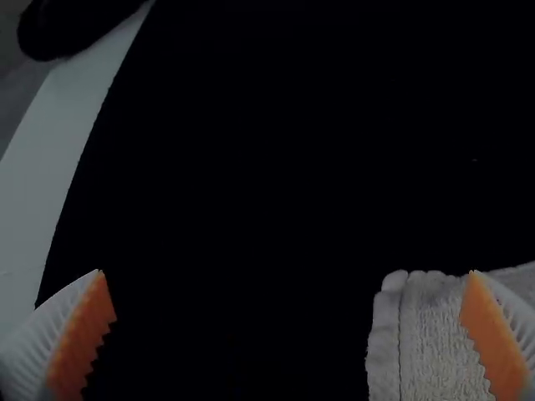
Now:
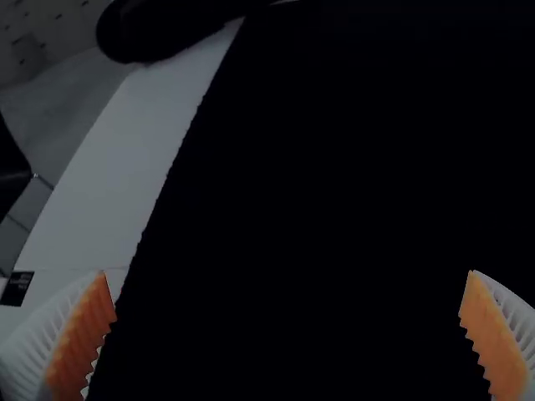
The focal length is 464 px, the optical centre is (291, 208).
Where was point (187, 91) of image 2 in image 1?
[101, 78]
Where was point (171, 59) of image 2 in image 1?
[88, 51]
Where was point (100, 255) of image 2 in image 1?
[24, 255]
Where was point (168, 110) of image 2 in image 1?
[83, 100]
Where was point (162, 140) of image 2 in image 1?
[77, 130]
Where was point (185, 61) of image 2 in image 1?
[100, 50]
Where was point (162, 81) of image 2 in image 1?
[79, 73]
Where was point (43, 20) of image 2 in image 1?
out of view
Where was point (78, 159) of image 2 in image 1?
[4, 164]
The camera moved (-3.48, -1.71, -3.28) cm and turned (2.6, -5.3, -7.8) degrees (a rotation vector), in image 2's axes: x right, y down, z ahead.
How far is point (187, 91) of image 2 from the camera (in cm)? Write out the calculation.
Match in image 1: (101, 78)
Lens distortion: too large to triangulate
Estimated depth ≈ 60.1 cm
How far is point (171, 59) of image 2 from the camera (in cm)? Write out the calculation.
Match in image 1: (88, 51)
Lens distortion: too large to triangulate
Estimated depth ≈ 71.3 cm
